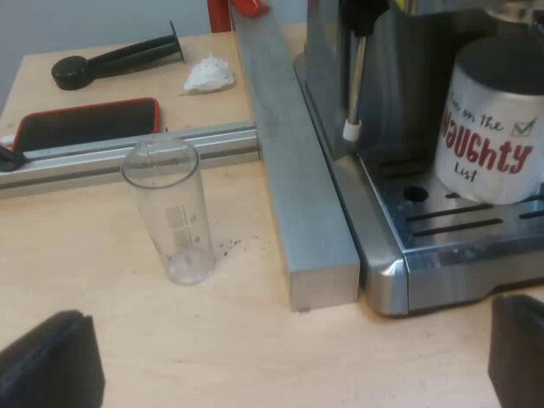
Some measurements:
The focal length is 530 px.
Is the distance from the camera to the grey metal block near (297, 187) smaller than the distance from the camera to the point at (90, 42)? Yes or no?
yes
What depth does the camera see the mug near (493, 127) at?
around 344 millimetres
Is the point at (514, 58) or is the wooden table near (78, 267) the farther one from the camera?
the wooden table near (78, 267)
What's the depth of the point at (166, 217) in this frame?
around 360 millimetres
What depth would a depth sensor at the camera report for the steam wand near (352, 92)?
around 394 millimetres
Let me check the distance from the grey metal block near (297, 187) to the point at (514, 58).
around 177 millimetres
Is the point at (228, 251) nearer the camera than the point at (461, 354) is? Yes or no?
no
